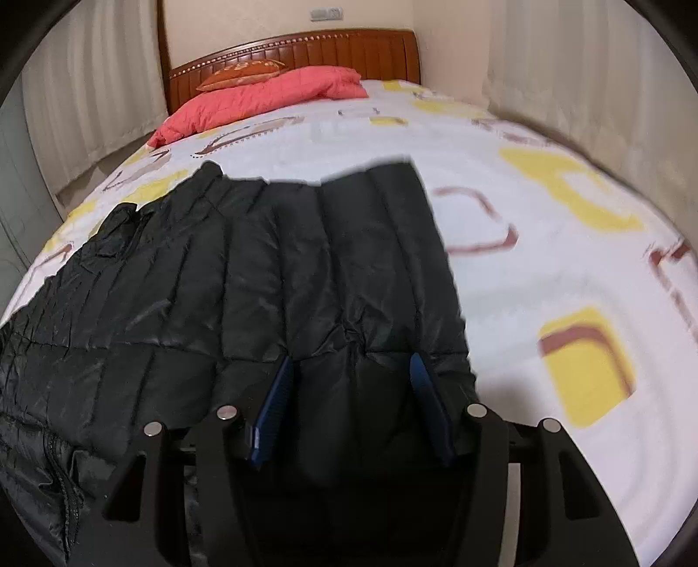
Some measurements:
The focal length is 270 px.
> Quick one: depth of the coat near (244, 279)? Roughly is fine.
151mm
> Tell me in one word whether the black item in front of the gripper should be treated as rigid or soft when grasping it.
Soft
> What's the depth to the coral-pink quilted garment near (262, 98)? Roughly is fine.
710mm
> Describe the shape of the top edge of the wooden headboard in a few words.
Gently curved arch
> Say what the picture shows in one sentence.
A gripper with two fingers is in front of a black quilted jacket lying on a bed with a white, yellow and brown patterned sheet, with a coral-red quilt and a wooden headboard behind.
